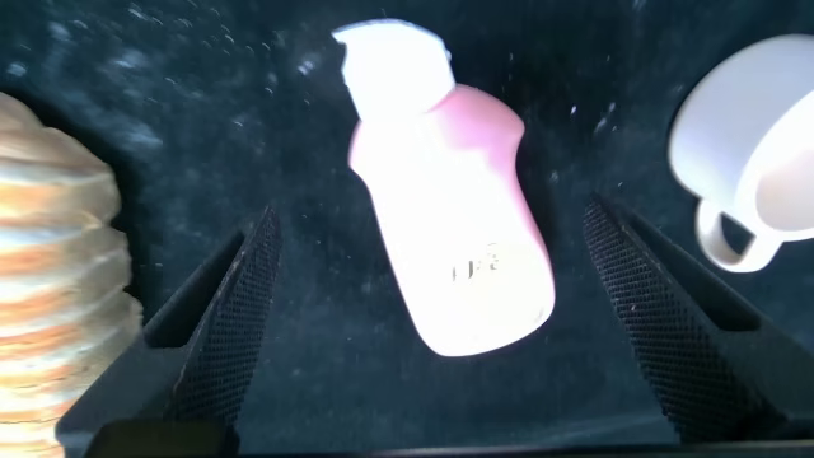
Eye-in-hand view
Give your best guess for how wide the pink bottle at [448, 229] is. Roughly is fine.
4 centimeters
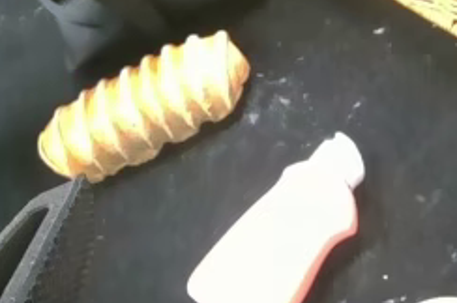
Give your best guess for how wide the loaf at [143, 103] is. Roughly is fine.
5 centimeters
